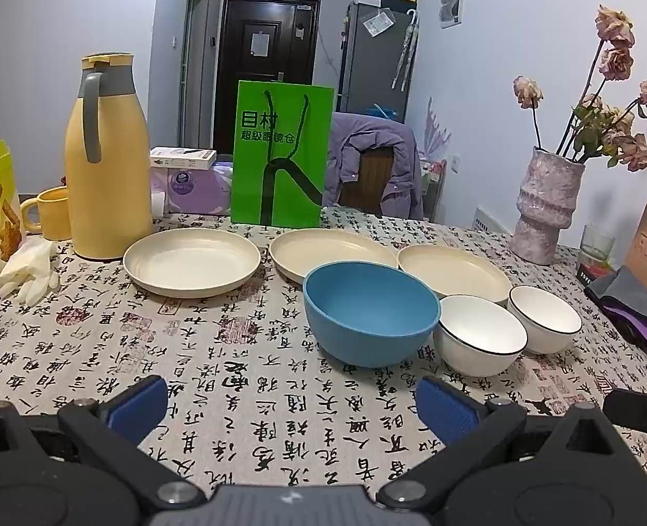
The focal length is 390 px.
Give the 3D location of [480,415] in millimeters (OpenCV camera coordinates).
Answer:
(42, 39, 91)

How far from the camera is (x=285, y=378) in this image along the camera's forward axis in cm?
37.4

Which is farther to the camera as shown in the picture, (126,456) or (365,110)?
(365,110)

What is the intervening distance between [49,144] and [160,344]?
3077 mm

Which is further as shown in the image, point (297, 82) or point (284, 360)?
point (297, 82)

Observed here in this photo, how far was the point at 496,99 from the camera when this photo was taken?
5.265ft

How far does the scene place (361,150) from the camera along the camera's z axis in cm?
134.8

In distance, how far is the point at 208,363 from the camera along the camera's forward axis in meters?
0.37

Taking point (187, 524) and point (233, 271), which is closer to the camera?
point (187, 524)

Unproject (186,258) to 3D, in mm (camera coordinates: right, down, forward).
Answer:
(-206, -9, 565)

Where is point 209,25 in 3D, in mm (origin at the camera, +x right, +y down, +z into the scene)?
(-1236, -2745, 3732)

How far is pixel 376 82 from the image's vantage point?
9.690 ft

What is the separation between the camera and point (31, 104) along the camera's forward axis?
229.4 centimetres

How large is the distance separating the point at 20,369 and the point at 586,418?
0.45 meters

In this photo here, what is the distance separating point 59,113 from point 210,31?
2.21m

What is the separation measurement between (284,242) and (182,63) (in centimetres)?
331.6

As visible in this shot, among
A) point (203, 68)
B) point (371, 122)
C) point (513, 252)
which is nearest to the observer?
point (513, 252)

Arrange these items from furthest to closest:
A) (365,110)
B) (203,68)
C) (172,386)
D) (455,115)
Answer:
(203,68), (365,110), (455,115), (172,386)

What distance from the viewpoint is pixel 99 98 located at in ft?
1.45

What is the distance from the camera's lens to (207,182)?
0.71 meters

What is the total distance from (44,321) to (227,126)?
4.72m

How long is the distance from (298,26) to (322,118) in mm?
4436

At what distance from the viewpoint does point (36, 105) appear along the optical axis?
2306 millimetres
